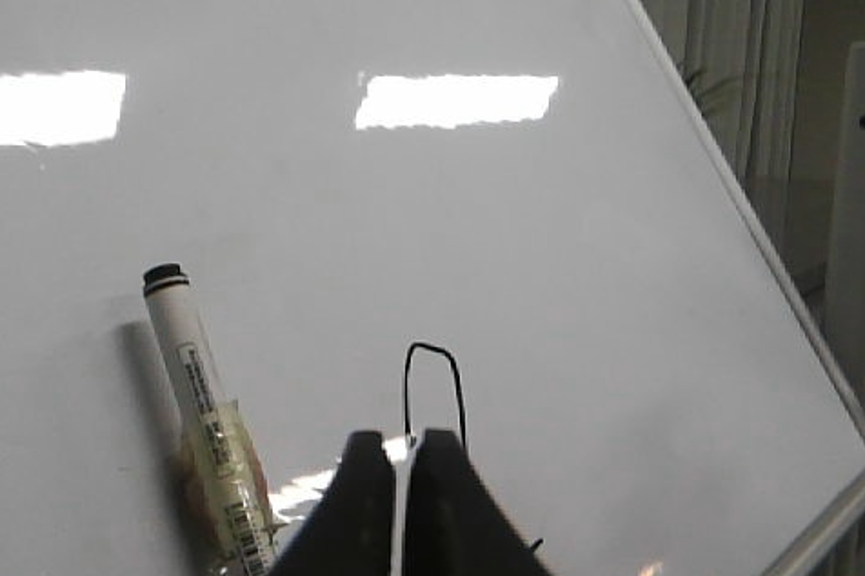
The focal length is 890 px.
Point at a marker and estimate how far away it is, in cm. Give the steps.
Position in the image: (213, 429)
Edge pixels: (184, 432), (238, 415)
Size in the image = √((238 - 184)² + (432 - 415)²) = 57 px
Actual size ≈ 1.7 cm
Depth = focal length × actual size / size in the image = 890 × 1.7 / 57 = 26.5 cm
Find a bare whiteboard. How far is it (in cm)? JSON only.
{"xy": [358, 80], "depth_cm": 44.3}
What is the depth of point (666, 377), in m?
0.504
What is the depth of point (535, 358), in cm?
43.1
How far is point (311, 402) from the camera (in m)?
0.333
